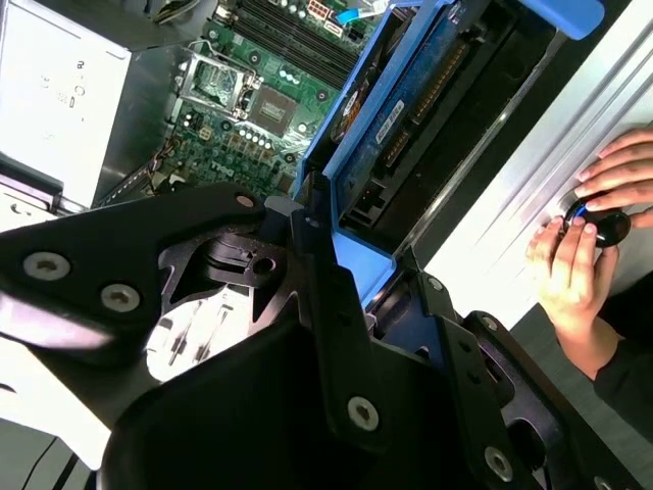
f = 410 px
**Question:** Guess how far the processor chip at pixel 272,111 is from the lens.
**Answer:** 41.6 centimetres

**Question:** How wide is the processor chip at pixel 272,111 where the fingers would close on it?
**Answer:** 4.0 centimetres

